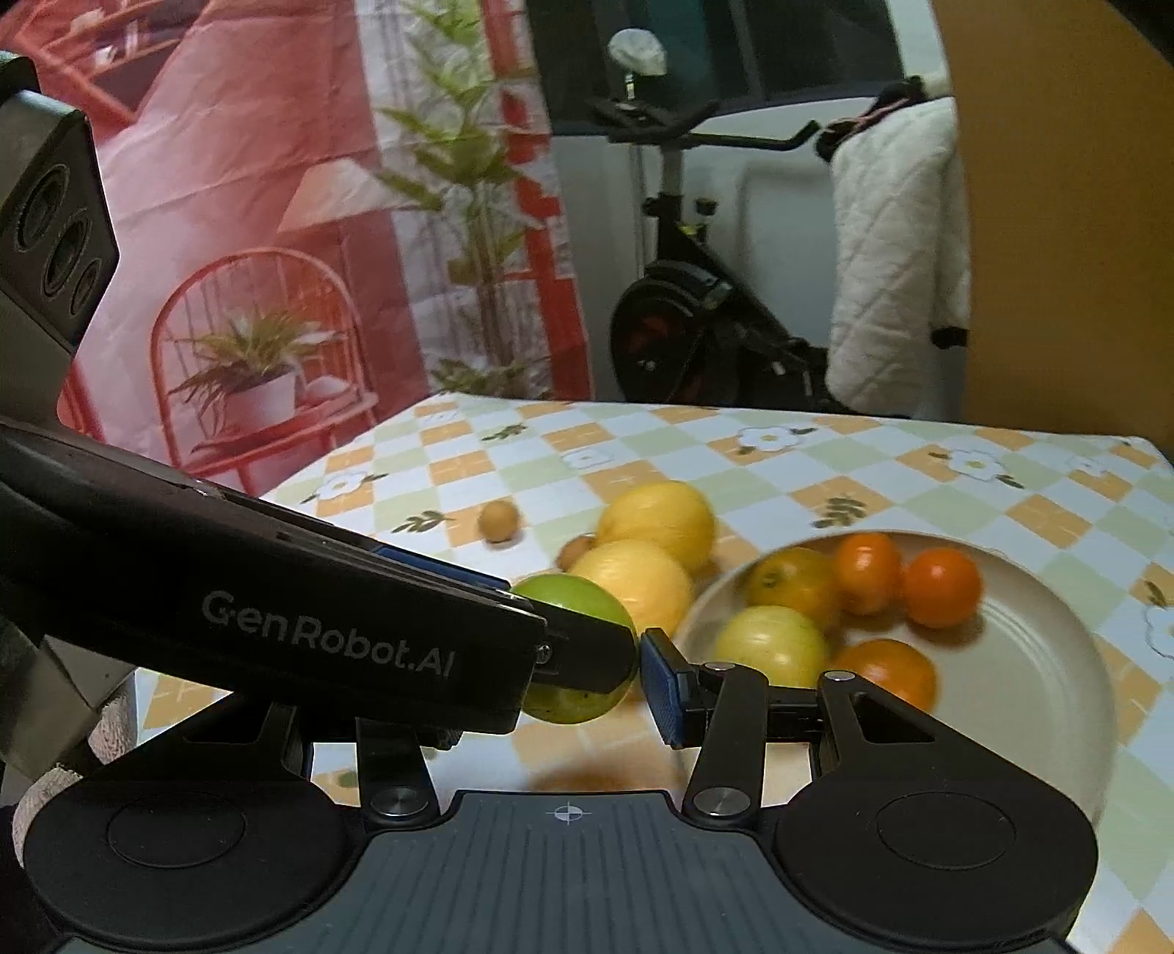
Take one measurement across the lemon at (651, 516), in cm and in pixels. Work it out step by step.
Real size: about 5.7 cm
Edges: (610, 503), (715, 537)
Size in pixels = sqrt((715 - 610)^2 + (537 - 503)^2) = 110 px
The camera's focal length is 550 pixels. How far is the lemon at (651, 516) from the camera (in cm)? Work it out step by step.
Distance from the camera = focal length * real size / size in pixels = 550 * 5.7 / 110 = 28.5 cm
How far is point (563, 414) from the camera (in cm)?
56.6
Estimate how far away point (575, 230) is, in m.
1.46
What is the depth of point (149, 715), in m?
0.25
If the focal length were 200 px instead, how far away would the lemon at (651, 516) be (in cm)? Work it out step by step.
Distance from the camera = focal length * real size / size in pixels = 200 * 5.7 / 110 = 10.4 cm
